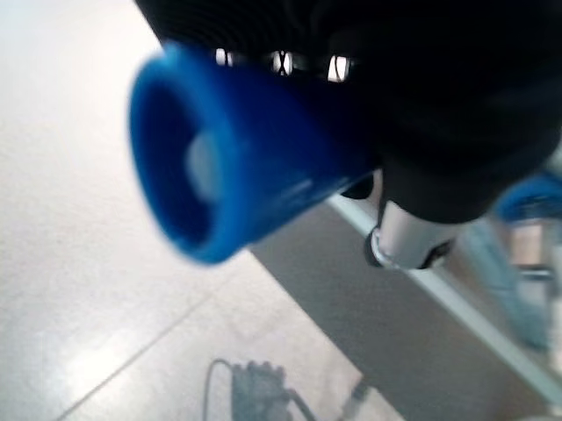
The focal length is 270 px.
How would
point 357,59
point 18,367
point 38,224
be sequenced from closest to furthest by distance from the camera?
point 357,59 < point 18,367 < point 38,224

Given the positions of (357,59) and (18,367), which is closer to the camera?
(357,59)

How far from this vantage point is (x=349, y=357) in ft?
1.358

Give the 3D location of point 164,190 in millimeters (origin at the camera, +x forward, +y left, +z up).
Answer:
(74, 33, 9)

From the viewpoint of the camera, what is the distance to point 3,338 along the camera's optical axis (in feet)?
0.940

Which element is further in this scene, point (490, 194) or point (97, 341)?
point (97, 341)

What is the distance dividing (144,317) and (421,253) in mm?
367

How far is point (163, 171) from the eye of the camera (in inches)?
2.96

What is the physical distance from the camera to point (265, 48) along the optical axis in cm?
6.4

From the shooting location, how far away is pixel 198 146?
7.5 centimetres

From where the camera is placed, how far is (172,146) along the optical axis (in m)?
0.073

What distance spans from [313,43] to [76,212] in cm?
45.7

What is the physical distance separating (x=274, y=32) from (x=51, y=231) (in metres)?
0.443

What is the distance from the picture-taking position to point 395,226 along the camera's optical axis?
0.246 ft

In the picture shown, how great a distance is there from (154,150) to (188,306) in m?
0.350

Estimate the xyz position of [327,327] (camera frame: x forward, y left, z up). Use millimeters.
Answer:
(426, -64, -161)

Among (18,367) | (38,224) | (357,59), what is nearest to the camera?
(357,59)

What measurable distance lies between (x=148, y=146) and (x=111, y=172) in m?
0.473

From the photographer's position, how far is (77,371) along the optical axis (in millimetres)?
296

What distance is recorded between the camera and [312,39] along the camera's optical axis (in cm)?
6.0

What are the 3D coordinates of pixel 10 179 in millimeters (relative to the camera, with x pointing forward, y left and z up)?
(390, 394, 64)

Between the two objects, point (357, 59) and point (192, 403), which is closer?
point (357, 59)

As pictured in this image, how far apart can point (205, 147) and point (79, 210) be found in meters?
0.433
